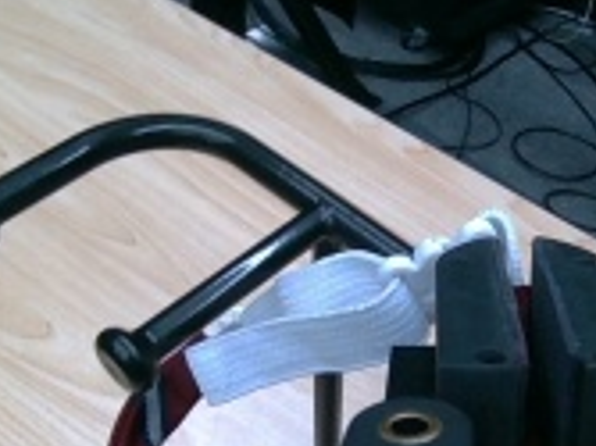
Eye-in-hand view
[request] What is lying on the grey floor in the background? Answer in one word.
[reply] Cables
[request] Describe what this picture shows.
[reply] A black tubular metal frame and a knotted white band are near dark gripper jaws above a light wooden table, with black cables on the grey floor behind.
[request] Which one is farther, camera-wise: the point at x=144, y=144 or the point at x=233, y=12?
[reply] the point at x=233, y=12
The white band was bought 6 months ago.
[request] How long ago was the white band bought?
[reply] The white band was bought 6 months ago.
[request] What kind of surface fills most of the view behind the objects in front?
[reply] It is a light wood-grain tabletop.
